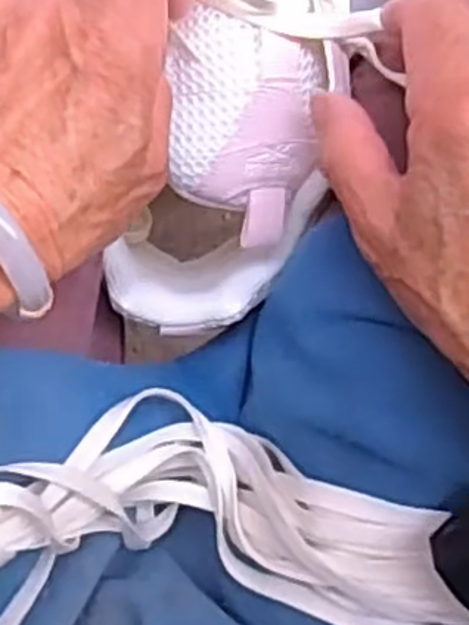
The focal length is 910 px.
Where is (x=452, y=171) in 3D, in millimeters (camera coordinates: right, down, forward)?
(61, -40, 254)

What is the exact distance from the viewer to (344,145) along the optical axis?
28.8cm

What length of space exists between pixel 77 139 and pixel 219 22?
0.290ft

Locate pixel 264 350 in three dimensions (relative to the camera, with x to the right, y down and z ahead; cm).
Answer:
(1.2, 1.4, 37.2)

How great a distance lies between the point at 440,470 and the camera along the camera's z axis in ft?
1.02

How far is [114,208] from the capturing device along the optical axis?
263 millimetres

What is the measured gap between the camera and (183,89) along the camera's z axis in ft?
1.04

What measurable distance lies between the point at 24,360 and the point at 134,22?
12.8cm

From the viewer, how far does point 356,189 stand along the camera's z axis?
0.928 feet

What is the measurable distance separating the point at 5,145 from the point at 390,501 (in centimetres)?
17.8

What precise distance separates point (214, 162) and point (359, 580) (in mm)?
150

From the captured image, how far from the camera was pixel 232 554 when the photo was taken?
36.1 cm

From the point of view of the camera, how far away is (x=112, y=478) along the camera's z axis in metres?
0.34

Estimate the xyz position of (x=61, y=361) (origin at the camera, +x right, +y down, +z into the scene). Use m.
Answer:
(-0.063, 0.017, 0.334)

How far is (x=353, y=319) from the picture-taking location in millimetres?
321

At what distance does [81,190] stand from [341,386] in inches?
4.88

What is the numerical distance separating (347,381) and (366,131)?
8.9 cm

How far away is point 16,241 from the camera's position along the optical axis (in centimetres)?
24.0
